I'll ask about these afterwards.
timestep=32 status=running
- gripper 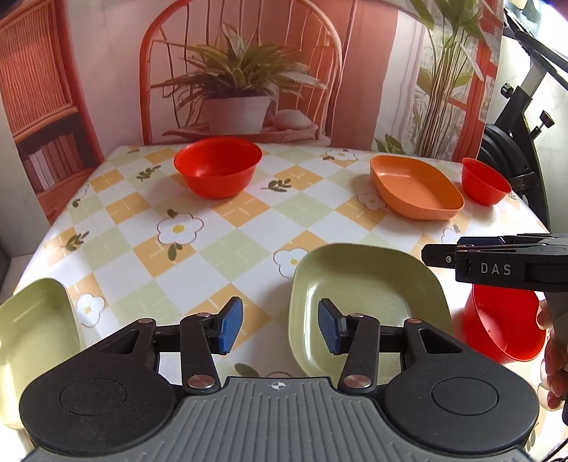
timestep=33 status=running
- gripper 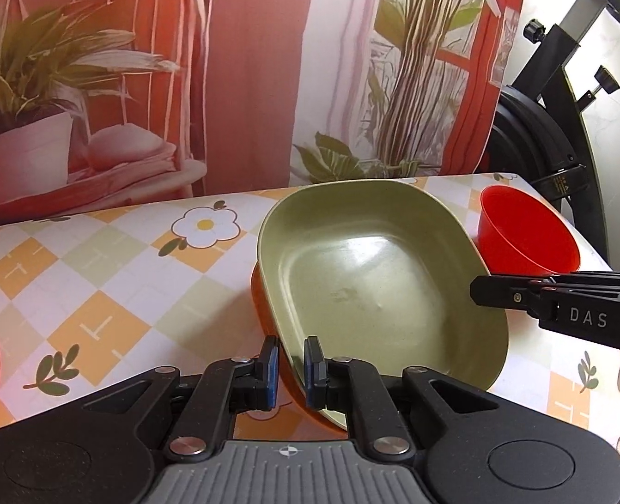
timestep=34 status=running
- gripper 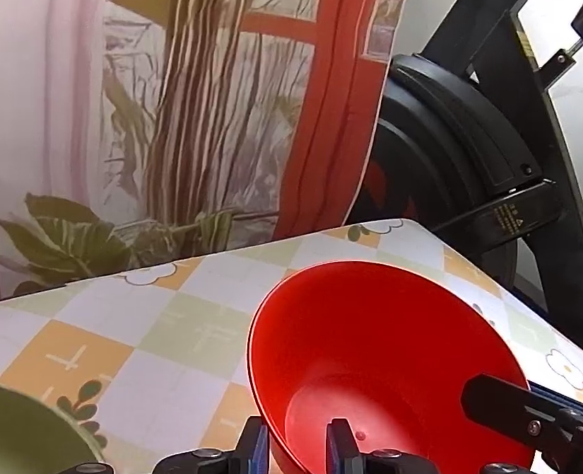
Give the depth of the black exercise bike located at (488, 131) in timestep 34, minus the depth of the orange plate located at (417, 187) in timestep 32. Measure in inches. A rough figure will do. 7 inches.
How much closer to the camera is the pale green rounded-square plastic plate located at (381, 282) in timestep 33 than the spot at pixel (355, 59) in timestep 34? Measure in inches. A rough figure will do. 11 inches.
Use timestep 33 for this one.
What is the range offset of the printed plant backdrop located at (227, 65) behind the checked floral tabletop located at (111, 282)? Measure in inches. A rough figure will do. Approximately 4 inches.
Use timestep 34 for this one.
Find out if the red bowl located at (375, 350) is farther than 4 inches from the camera Yes.
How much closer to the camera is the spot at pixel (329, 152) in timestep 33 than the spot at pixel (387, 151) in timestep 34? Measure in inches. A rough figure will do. 8 inches.
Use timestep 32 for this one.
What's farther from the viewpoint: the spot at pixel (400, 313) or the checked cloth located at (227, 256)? The checked cloth located at (227, 256).
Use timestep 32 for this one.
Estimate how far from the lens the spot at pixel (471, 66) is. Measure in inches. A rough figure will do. Approximately 18 inches.
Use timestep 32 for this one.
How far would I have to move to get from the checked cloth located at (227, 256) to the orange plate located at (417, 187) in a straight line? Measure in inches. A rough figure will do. Approximately 13 inches.
